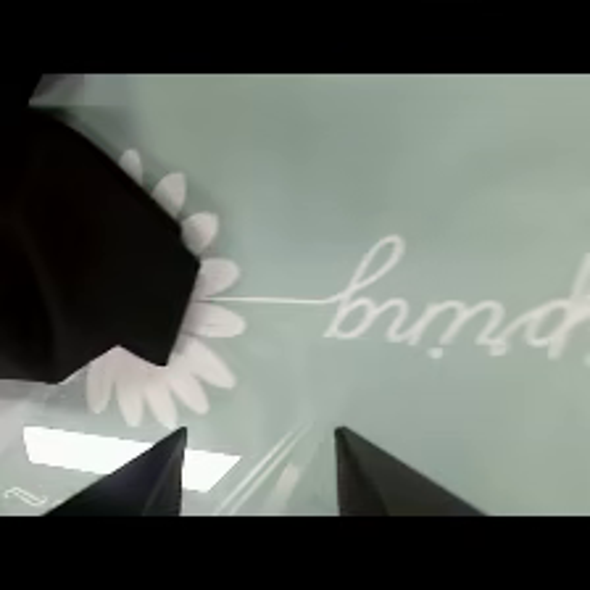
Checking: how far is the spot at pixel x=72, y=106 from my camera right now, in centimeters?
Approx. 25.5 centimeters.
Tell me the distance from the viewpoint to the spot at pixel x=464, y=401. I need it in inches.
Approx. 8.6 inches.
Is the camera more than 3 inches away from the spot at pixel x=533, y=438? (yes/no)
Yes.
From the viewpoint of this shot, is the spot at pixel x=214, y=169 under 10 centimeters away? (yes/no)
No.
